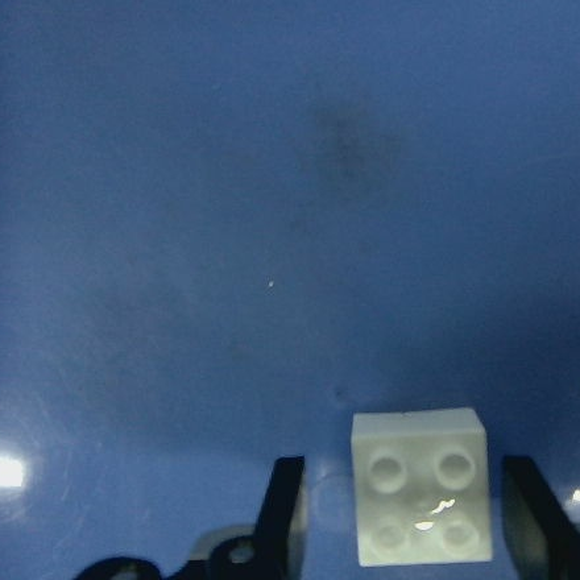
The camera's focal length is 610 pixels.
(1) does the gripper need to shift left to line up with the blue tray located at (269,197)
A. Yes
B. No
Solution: A
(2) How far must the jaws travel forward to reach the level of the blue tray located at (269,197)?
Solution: 2.0 centimetres
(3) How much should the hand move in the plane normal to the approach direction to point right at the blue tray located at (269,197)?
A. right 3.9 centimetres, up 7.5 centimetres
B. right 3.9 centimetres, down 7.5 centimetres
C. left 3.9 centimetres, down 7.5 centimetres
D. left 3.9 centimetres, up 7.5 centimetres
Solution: D
